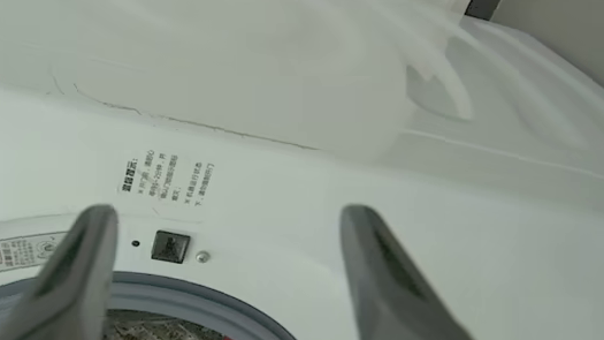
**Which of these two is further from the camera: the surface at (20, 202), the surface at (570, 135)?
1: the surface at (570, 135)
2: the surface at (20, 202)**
1

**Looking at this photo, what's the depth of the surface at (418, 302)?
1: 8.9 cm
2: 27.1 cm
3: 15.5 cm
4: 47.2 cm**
1

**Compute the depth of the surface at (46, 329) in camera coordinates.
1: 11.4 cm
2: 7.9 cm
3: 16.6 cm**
2

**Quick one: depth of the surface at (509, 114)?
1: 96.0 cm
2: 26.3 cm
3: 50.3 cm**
3

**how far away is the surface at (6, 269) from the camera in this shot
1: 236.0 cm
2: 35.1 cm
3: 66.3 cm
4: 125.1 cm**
2

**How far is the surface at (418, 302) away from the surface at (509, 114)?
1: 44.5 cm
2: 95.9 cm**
1

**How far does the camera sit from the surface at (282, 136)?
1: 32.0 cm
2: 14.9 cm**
1

